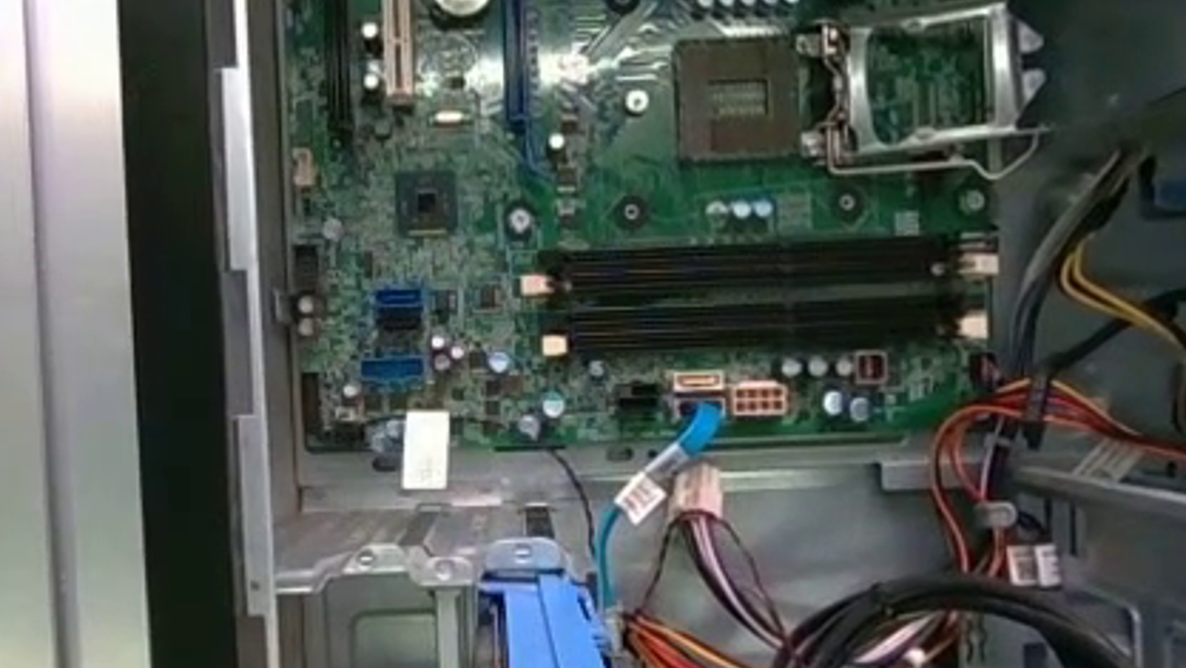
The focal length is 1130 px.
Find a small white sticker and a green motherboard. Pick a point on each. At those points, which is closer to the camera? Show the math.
Small white sticker: pixel (425, 424), depth: about 34.1 cm
Green motherboard: pixel (573, 225), depth: about 39.3 cm
Depths: 34.1 < 39.3
Answer: small white sticker
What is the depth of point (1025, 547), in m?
0.362
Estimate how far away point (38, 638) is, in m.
0.420
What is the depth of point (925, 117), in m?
0.388
